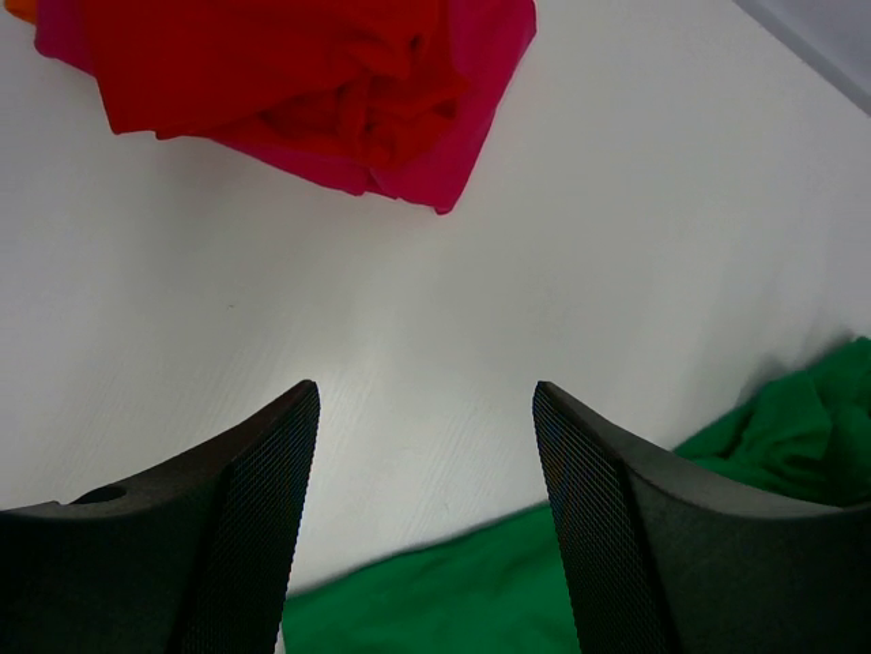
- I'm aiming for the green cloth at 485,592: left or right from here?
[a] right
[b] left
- a
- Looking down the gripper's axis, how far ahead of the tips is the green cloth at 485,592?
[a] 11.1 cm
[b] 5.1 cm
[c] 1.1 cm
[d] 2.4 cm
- d
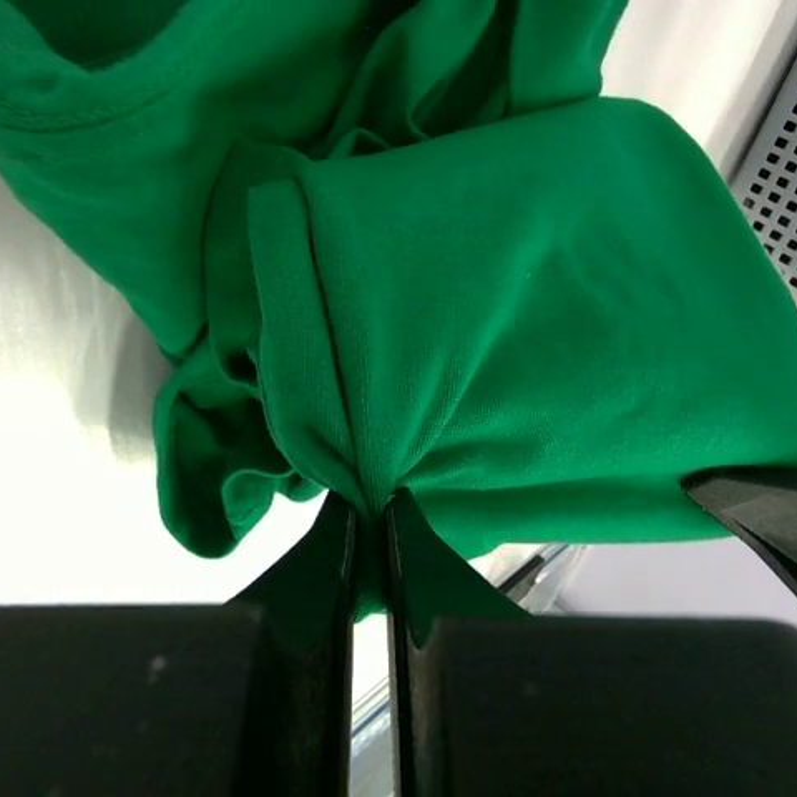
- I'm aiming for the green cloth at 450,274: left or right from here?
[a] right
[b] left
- a
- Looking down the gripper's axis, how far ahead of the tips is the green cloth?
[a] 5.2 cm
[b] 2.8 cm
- b
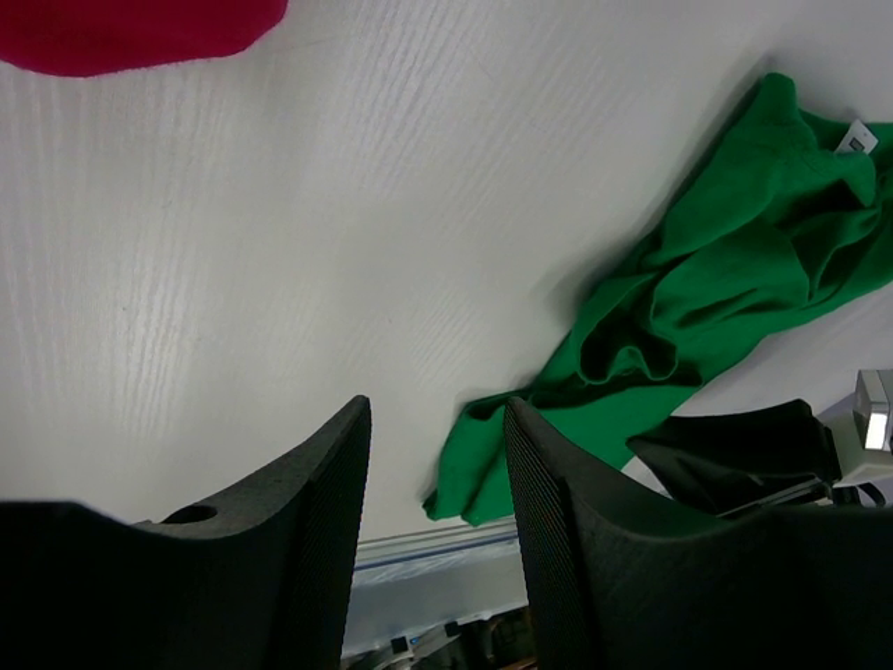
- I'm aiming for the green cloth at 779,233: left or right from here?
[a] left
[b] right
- b
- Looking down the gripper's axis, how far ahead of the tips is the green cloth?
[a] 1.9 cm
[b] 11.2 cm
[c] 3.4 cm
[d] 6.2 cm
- b
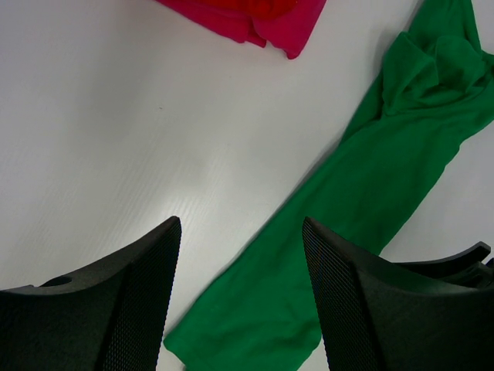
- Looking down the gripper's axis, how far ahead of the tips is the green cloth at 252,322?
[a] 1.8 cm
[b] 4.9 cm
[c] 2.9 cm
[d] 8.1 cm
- c
